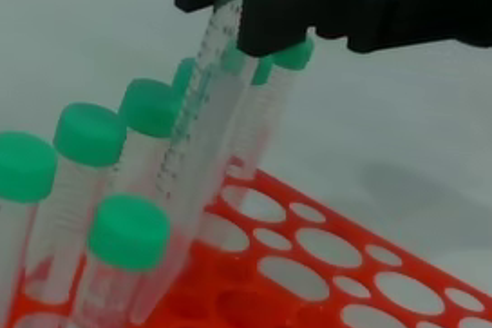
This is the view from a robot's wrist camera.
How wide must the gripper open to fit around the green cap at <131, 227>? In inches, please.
0.8 inches
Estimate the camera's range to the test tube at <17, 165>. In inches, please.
11.5 inches
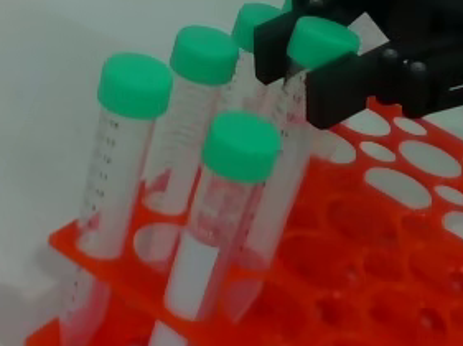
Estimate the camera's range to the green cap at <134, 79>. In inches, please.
11.0 inches
